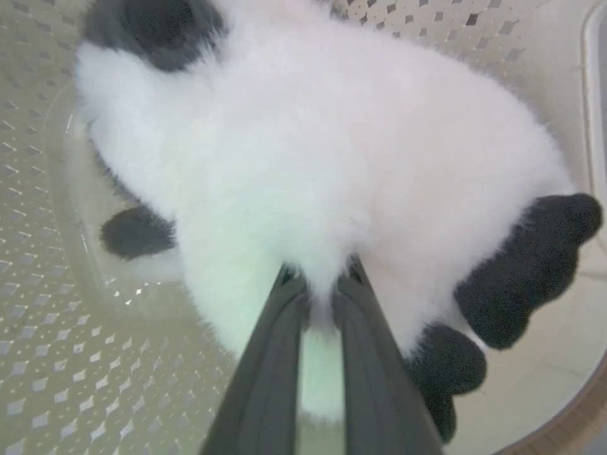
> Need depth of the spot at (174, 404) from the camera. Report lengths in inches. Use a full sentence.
The camera sees the spot at (174, 404) at a depth of 6.2 in.
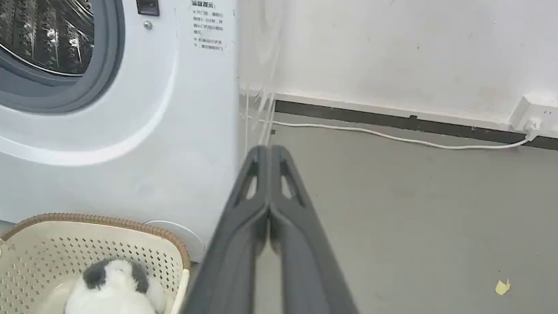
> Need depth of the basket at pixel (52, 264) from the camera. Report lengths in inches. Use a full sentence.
The camera sees the basket at pixel (52, 264) at a depth of 21.8 in.
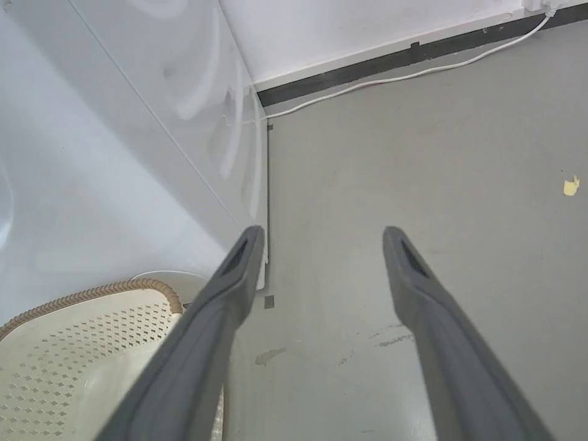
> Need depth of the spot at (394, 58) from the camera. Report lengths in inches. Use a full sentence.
The camera sees the spot at (394, 58) at a depth of 27.4 in.
